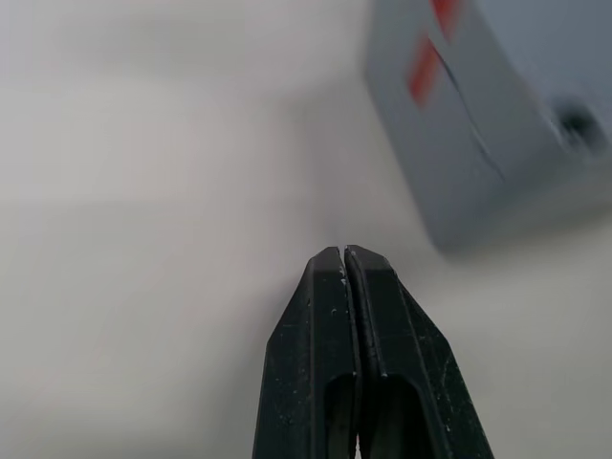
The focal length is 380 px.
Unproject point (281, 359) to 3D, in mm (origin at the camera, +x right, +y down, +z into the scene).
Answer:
(-4, 21, 61)

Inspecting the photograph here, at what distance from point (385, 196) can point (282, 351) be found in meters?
0.073

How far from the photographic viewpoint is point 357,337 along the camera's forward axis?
65 mm

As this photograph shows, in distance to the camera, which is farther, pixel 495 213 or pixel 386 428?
pixel 495 213

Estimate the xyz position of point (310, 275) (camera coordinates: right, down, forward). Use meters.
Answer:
(0.001, 0.010, 0.076)

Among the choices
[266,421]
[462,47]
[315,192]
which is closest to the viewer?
[266,421]

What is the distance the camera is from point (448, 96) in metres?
0.090

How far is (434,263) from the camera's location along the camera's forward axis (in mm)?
111

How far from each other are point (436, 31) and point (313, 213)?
0.061 metres

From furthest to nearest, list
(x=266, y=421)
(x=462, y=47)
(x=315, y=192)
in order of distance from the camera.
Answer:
(x=315, y=192)
(x=462, y=47)
(x=266, y=421)

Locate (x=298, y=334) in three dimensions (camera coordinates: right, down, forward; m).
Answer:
(-0.001, 0.018, 0.064)

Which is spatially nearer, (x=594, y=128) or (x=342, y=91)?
(x=594, y=128)

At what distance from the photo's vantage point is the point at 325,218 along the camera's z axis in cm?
12.1

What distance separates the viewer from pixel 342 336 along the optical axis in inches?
2.49

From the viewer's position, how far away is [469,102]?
0.083 metres

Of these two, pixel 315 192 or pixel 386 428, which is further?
pixel 315 192

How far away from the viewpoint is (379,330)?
0.206 ft

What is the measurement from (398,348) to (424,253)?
5.7 cm

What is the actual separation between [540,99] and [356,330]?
0.052 meters

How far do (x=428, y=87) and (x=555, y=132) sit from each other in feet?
0.137

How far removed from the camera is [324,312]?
0.066 m

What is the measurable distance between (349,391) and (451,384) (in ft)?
0.052

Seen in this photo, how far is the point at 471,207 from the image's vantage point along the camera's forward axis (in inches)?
3.54
